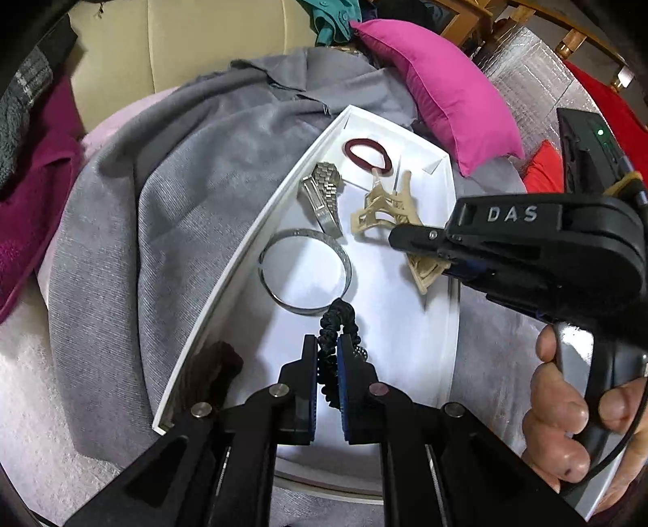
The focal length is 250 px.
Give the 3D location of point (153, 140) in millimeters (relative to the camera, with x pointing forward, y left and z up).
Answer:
(165, 159, 129)

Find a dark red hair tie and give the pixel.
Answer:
(369, 158)

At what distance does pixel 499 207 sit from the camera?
0.071 meters

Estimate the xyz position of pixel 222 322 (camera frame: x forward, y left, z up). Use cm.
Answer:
(12.5, 5.4, -2.3)

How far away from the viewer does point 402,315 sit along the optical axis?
17.1 centimetres

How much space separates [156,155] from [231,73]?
179 millimetres

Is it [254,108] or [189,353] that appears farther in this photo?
[254,108]

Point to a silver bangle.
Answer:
(305, 277)

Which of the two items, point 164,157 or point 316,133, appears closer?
point 164,157

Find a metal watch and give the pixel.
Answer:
(326, 193)

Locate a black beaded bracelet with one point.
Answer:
(338, 324)

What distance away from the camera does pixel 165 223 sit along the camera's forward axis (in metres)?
0.140

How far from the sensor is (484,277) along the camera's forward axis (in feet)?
0.444

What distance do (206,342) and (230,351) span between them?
21 millimetres

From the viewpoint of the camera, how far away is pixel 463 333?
204mm

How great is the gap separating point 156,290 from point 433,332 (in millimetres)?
180

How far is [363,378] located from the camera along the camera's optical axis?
85 millimetres

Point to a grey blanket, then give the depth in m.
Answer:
[162,227], 0.138 m

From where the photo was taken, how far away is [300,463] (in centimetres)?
11.4

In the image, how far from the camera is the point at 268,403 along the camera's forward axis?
69 millimetres

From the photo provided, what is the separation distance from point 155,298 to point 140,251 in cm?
3.3

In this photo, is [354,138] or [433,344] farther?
[354,138]
